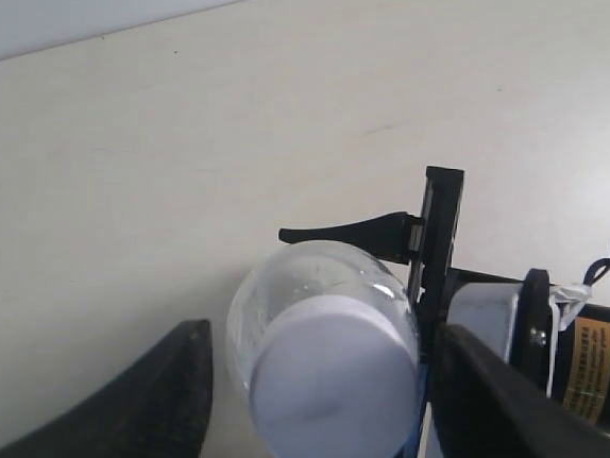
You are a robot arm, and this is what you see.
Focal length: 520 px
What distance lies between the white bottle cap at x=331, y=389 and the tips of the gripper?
7 mm
